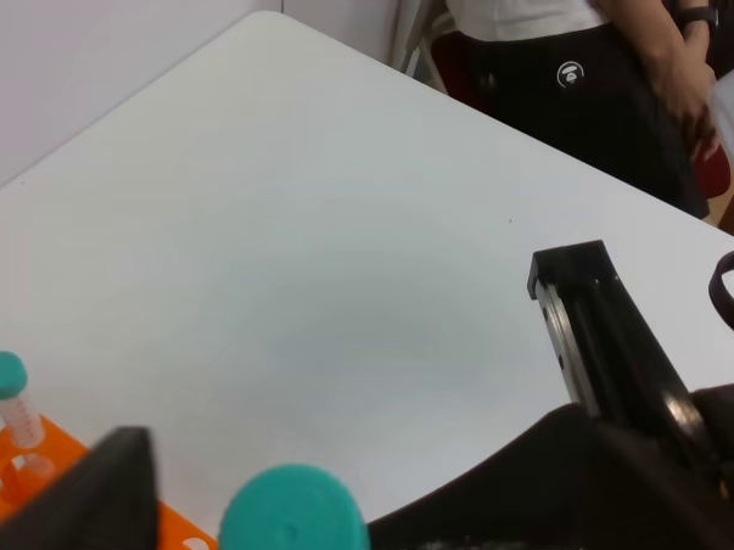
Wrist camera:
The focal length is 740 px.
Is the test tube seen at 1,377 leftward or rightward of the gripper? left
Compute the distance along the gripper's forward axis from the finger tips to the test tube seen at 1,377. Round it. about 19 cm
